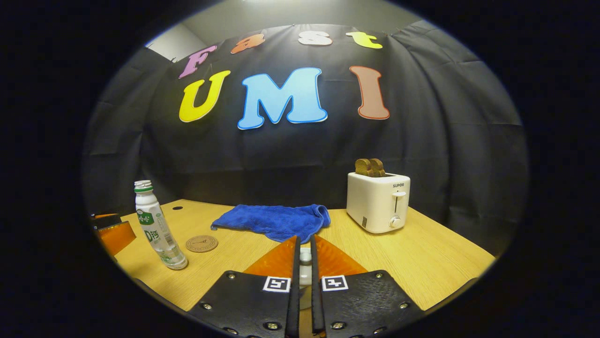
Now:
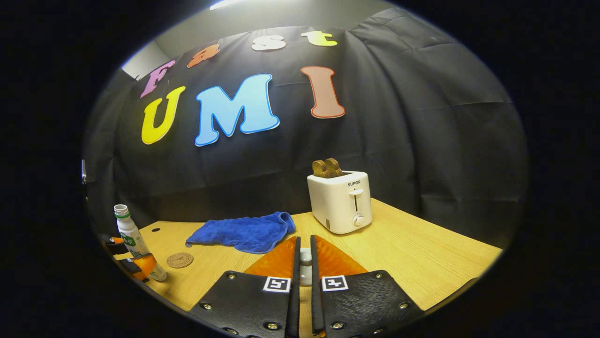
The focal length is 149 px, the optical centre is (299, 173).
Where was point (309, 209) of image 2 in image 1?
[344, 206]
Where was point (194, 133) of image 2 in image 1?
[238, 116]
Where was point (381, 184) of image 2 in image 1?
[415, 191]
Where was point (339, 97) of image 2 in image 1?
[385, 100]
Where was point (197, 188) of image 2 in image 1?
[232, 172]
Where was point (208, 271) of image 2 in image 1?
[235, 258]
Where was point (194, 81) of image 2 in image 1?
[239, 67]
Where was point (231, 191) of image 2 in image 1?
[268, 179]
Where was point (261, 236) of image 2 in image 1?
[296, 226]
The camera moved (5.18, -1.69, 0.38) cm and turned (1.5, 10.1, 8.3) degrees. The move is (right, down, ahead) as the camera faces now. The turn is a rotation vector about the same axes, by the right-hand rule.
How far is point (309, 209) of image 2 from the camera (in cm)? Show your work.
Same point in image 1: (344, 206)
Lens distortion: too large to triangulate
Depth by eye ≈ 57.5 cm
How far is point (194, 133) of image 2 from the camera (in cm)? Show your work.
Same point in image 1: (238, 116)
Lens distortion: too large to triangulate
Depth by eye ≈ 46.6 cm
